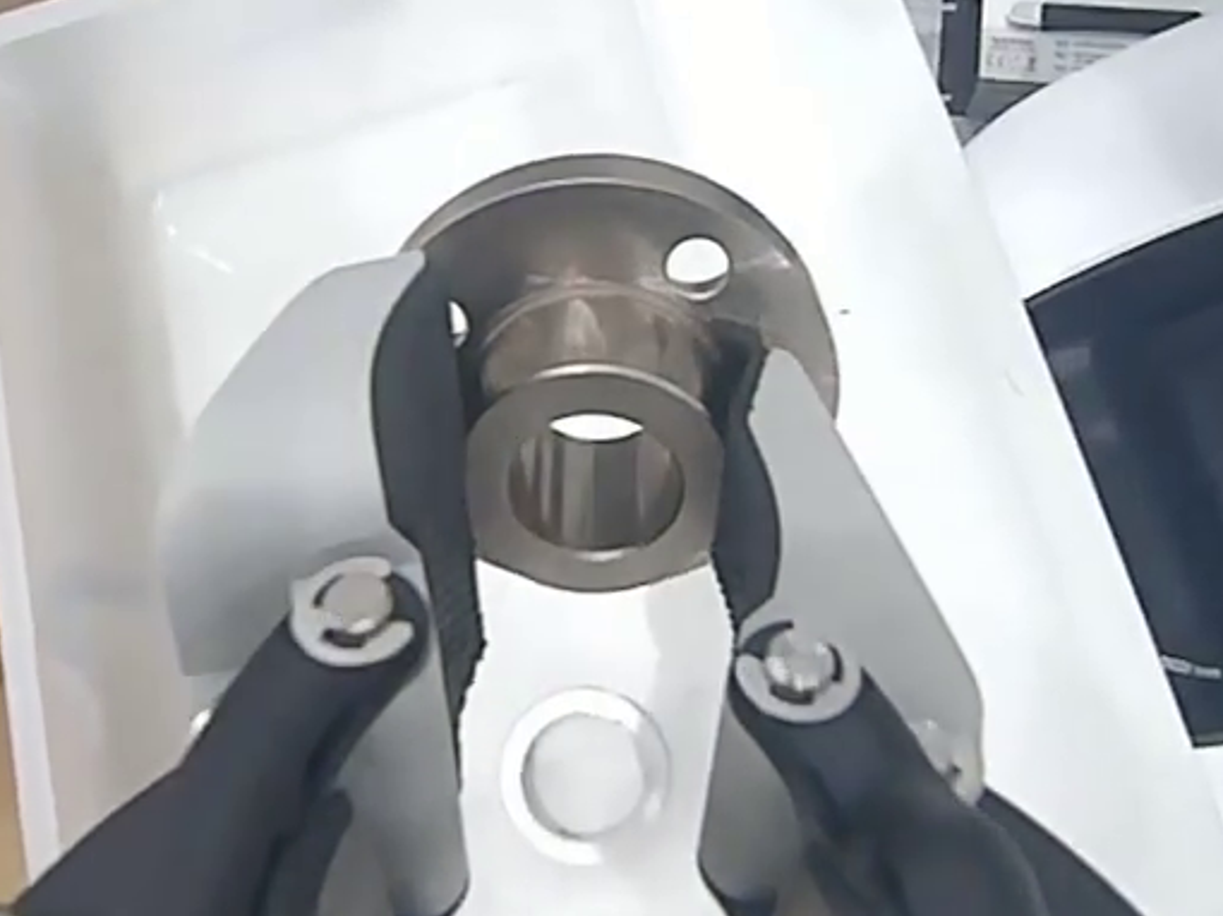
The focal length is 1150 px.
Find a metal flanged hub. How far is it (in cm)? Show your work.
Position in the image: (605, 286)
Opposite edges: (593, 158), (681, 570)
Size in pixels = sqrt((681 - 593)^2 + (570 - 158)^2) = 421 px
True size ≈ 4.7 cm
Depth = focal length * true size / size in pixels = 1150 * 4.7 / 421 = 12.8 cm
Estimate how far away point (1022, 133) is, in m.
0.745
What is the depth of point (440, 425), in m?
0.115
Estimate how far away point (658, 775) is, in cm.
32.7
